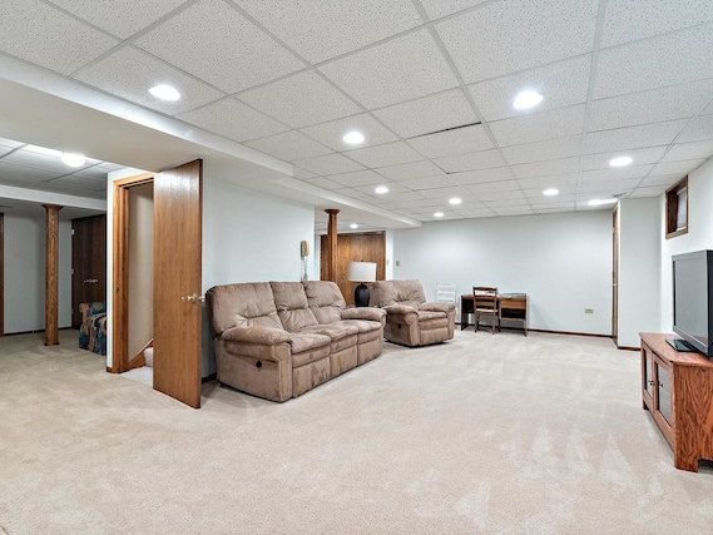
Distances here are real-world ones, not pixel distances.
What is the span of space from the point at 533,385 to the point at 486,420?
1238mm

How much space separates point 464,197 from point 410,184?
48.2 inches

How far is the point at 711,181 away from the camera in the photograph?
140 inches

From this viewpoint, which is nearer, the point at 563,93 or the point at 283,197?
the point at 563,93

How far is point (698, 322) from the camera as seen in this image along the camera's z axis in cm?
269

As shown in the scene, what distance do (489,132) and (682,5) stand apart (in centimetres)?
149

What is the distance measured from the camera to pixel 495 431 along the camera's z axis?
2821mm

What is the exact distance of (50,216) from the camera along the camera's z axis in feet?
18.7

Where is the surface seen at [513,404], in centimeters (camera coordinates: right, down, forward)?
(139, 122, 340)

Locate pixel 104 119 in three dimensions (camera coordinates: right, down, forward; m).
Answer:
(-1.65, -0.97, 2.39)

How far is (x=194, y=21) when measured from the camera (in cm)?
164

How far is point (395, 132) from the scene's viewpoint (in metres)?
3.02

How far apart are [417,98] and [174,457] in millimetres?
2758

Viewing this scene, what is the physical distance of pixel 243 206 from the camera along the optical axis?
4518 mm

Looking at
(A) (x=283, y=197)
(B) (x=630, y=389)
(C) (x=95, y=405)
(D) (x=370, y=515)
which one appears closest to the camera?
(D) (x=370, y=515)

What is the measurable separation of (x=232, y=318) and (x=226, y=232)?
109 centimetres

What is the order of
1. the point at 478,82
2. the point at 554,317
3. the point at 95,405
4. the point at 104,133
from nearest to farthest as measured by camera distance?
the point at 478,82
the point at 104,133
the point at 95,405
the point at 554,317

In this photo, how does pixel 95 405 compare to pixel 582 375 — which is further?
pixel 582 375

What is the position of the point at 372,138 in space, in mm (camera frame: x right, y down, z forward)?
(131, -1081, 3148)

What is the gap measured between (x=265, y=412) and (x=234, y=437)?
0.50 meters

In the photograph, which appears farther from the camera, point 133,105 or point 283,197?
point 283,197

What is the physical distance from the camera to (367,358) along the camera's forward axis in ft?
15.7

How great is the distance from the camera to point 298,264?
546 cm
